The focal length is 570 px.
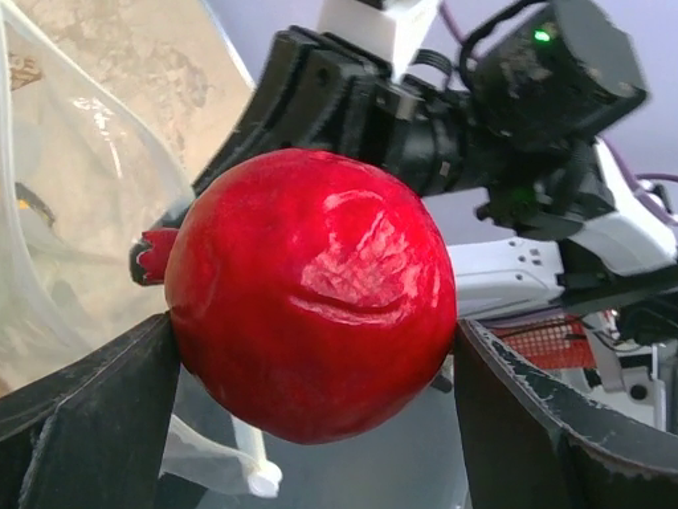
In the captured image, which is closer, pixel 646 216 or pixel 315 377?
pixel 315 377

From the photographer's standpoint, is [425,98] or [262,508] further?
[262,508]

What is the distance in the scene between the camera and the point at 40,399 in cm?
9.0

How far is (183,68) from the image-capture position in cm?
66.6

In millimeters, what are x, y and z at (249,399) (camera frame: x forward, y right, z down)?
(123, -19, 31)

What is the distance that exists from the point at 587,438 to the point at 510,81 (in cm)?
22.0

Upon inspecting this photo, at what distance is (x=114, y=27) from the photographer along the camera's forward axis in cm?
59.3

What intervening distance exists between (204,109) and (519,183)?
46.1 centimetres

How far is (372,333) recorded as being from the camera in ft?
0.380

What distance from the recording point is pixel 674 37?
606 millimetres

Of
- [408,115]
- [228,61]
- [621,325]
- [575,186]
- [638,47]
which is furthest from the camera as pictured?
[621,325]

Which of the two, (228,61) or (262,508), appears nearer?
(262,508)

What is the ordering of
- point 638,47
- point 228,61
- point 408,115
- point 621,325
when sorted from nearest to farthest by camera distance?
point 408,115 → point 638,47 → point 228,61 → point 621,325

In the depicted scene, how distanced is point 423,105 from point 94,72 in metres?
0.415

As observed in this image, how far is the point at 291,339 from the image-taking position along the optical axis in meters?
0.115

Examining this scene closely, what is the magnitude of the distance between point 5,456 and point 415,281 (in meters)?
0.079

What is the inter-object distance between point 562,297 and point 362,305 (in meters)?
0.493

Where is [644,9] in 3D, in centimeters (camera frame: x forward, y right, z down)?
(60.3, 33.2, -26.6)

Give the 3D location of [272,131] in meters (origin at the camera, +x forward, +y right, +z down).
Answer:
(0.240, -0.028, -0.052)

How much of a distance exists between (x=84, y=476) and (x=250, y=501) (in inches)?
20.62

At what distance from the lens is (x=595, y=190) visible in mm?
345

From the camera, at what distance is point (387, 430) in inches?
31.69

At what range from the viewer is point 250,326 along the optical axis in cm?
11.8
